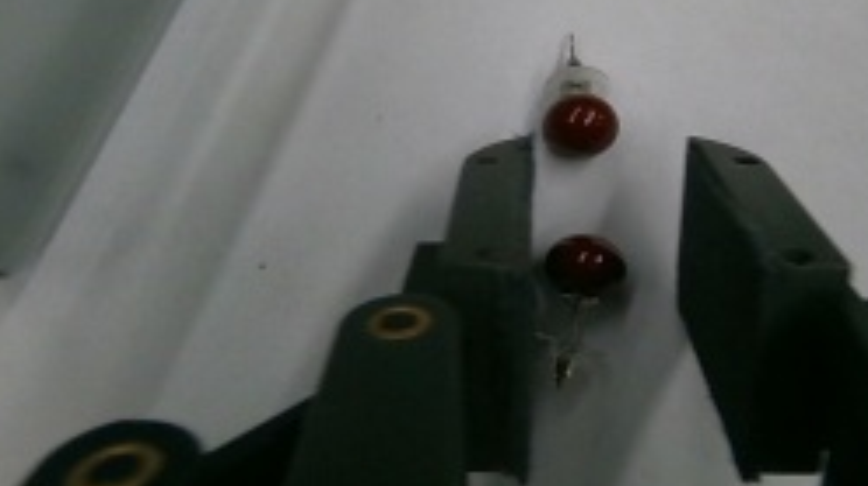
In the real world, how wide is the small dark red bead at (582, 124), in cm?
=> 1.1 cm
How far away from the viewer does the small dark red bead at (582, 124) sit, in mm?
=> 110 mm
